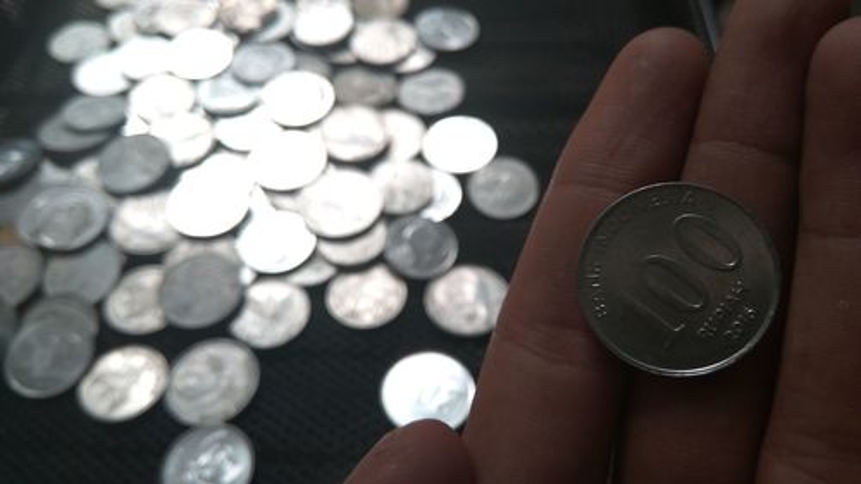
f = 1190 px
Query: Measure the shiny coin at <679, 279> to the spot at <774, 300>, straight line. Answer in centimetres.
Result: 1.1 cm
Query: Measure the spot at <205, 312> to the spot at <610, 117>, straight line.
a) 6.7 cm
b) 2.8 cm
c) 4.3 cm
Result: a
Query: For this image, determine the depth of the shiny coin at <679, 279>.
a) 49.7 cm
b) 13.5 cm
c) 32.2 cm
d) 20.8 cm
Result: b
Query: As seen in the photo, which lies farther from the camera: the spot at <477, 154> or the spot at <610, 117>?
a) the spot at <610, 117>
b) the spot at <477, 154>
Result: b
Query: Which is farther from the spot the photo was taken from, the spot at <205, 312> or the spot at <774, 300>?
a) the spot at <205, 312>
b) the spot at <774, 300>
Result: a
